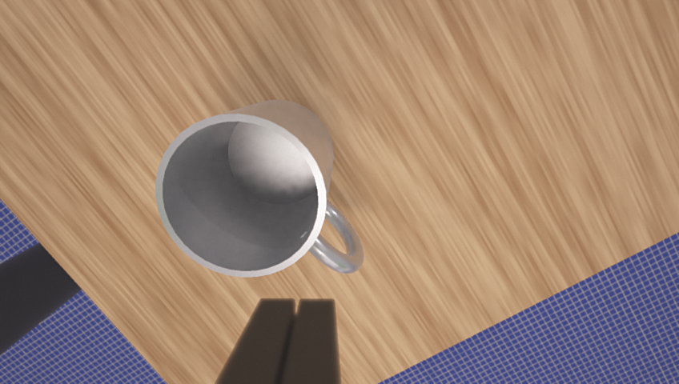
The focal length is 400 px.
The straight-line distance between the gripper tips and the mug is 0.20 m.
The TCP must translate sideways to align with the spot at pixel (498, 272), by 0.12 m to the right.
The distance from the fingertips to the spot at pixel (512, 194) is 0.23 m.
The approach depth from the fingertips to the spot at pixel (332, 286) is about 0.19 m.
